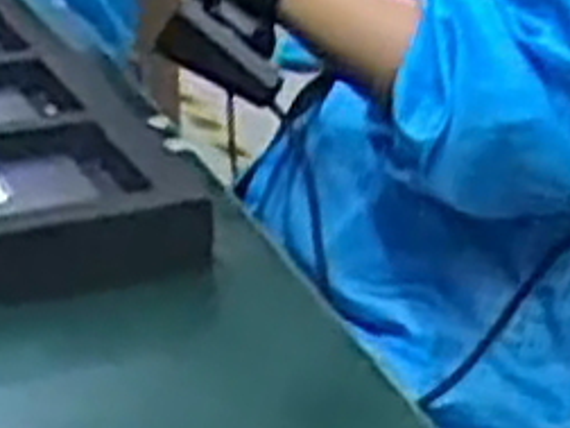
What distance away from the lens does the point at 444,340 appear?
0.973 metres

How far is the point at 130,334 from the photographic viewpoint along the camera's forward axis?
24.92 inches

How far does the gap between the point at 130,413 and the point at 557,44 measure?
0.323 m

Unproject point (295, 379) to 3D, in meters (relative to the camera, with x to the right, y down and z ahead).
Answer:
(0.004, 0.057, 0.593)

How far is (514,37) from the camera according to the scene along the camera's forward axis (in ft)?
2.702

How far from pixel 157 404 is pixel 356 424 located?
71mm

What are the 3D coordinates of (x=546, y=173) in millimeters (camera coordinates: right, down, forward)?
(123, -19, 831)

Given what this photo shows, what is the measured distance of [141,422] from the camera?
578 millimetres

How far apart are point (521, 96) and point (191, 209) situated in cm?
21.7

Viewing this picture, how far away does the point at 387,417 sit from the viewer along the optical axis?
57.7 centimetres

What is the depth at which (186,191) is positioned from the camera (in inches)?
27.06

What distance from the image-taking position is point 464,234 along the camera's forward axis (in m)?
0.932

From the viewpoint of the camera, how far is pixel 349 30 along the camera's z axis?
2.914 ft

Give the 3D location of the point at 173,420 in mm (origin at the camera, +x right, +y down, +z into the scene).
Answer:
(-38, 70, 577)

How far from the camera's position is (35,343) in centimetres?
63.5
